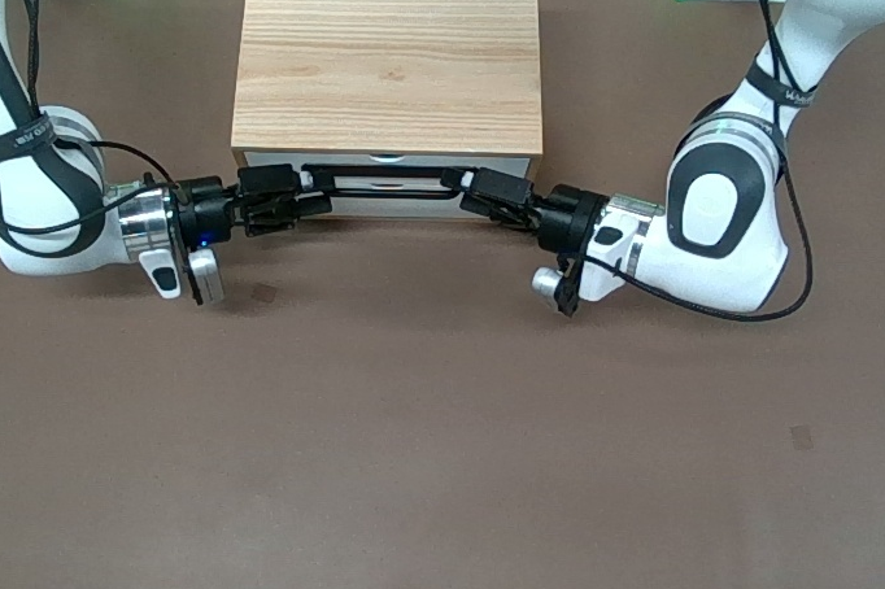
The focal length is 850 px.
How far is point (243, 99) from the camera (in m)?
0.96
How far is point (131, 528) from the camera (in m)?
1.01
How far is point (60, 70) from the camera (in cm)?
122.2
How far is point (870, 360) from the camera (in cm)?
108.2
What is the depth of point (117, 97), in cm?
120.6
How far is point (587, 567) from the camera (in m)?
1.00
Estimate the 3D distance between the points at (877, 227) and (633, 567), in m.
0.57
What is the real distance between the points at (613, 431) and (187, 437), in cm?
52.8
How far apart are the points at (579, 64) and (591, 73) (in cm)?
2.3
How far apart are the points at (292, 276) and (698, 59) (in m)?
0.66
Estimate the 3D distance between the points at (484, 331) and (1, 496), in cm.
62.7
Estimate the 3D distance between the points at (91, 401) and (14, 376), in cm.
10.6
